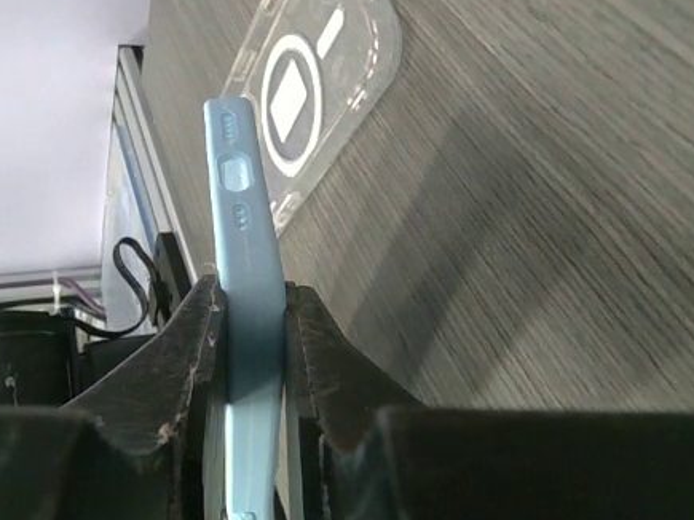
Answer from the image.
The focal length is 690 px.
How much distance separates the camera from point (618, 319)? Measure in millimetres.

145 mm from the camera.

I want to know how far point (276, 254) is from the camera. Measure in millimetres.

Point (276, 254) sits about 132 mm away.

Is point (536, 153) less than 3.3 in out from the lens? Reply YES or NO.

NO

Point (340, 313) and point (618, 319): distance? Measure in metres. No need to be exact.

Roughly 0.12 m.

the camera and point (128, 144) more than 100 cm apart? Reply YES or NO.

NO

